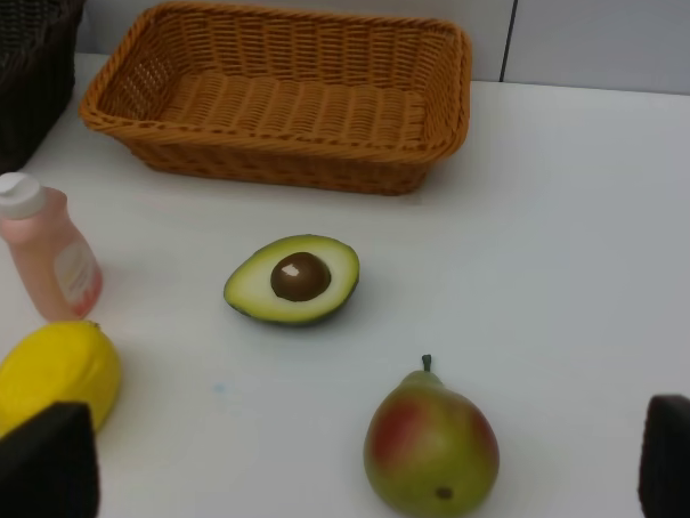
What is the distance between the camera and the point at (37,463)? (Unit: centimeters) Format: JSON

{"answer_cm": 9.8}

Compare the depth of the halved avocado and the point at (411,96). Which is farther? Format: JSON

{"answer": "point at (411,96)"}

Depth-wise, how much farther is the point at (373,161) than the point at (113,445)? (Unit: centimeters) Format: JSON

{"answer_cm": 8.0}

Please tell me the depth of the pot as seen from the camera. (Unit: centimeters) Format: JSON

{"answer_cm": null}

